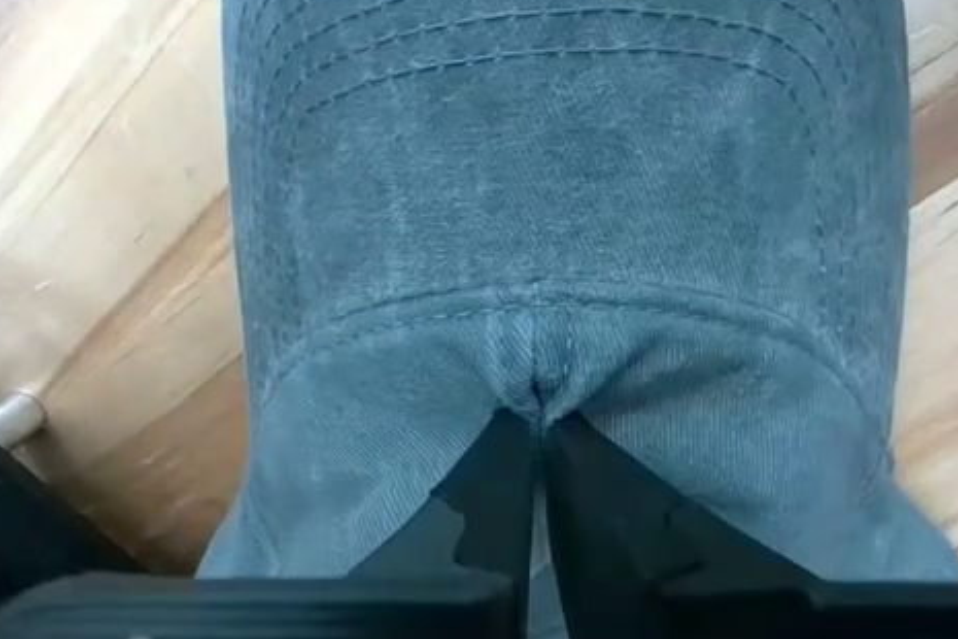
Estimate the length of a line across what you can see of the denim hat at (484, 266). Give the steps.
Real size ≈ 13.0 cm
Opposite edges: (240, 266), (903, 266)
Size in pixels = 903 - 240 = 663 px
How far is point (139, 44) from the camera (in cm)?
14.3
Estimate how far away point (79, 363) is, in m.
0.175
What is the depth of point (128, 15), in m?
0.141
